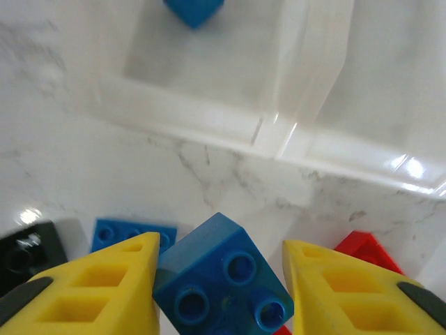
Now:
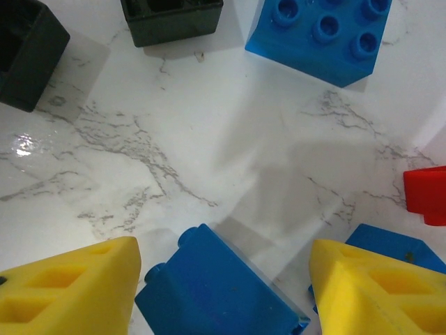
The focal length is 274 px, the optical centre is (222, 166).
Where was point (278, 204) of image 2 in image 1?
out of view
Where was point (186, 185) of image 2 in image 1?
out of view
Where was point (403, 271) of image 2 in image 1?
on the gripper
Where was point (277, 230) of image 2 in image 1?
out of view
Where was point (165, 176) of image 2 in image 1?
out of view
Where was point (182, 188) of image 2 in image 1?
out of view
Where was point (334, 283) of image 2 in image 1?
on the gripper
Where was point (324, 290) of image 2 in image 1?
on the gripper
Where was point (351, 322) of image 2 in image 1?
on the gripper
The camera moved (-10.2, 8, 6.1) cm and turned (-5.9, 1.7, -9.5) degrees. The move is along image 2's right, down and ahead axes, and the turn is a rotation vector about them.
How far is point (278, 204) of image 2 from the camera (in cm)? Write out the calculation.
In image 1: out of view, so can't triangulate
Depth: about 11.6 cm
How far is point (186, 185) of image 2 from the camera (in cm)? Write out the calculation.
In image 1: out of view, so can't triangulate
Depth: about 10.9 cm
